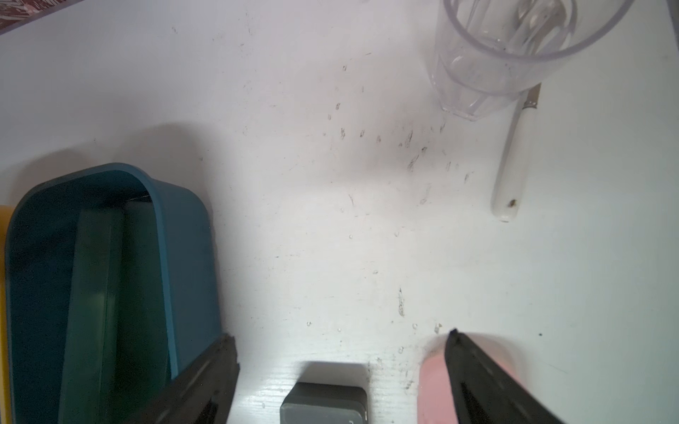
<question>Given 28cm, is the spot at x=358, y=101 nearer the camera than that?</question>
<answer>Yes.</answer>
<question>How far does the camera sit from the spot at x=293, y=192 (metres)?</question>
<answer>0.226m.</answer>
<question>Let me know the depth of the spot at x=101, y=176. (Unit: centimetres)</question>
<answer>20.1cm.</answer>
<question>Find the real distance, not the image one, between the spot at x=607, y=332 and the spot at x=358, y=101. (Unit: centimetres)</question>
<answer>25.3cm.</answer>
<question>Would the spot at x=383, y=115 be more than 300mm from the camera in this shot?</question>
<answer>No.</answer>
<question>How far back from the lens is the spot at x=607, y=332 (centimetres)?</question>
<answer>17.1cm.</answer>
